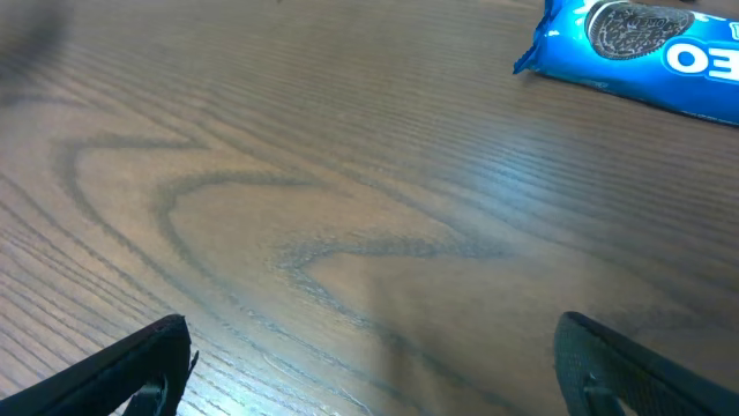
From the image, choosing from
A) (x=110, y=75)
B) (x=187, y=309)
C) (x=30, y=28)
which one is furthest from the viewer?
(x=30, y=28)

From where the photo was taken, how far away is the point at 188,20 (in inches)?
12.18

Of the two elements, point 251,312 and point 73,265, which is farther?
point 73,265

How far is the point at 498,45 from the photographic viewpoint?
0.808ft

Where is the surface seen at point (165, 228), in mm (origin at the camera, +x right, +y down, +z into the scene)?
(-118, 13, 219)

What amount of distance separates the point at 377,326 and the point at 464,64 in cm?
17.4

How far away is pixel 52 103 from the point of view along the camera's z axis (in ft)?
0.94

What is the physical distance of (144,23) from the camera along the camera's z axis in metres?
0.32

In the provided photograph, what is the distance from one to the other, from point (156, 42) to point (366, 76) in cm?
18.4

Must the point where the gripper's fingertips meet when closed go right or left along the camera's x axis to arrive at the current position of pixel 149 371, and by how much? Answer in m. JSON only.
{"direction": "left", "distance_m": 0.047}

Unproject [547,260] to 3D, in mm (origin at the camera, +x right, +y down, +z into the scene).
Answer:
(87, 26, 178)

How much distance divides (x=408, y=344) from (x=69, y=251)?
0.21 m

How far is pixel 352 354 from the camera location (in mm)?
172

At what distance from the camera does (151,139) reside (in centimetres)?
25.3

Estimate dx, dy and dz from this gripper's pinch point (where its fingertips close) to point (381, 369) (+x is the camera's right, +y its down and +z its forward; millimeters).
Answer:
(7, 38, 73)

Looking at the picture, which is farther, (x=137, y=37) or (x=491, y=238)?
(x=137, y=37)

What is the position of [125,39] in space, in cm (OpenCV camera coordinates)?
(-20.1, -13.9, 31.0)

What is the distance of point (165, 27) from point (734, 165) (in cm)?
39.4

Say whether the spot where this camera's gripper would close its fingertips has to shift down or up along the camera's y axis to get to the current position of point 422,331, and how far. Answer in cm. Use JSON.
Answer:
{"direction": "down", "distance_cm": 2.2}

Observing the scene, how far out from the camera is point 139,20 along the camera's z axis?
320mm

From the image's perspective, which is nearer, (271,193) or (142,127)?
(271,193)

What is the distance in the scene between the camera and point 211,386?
174mm

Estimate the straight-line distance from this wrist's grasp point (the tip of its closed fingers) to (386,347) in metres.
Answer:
0.08

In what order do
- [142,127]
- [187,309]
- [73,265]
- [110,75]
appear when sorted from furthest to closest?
[110,75], [142,127], [73,265], [187,309]

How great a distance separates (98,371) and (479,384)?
5.55 inches

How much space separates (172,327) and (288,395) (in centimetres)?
9.7

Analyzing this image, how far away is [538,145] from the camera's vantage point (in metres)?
0.21
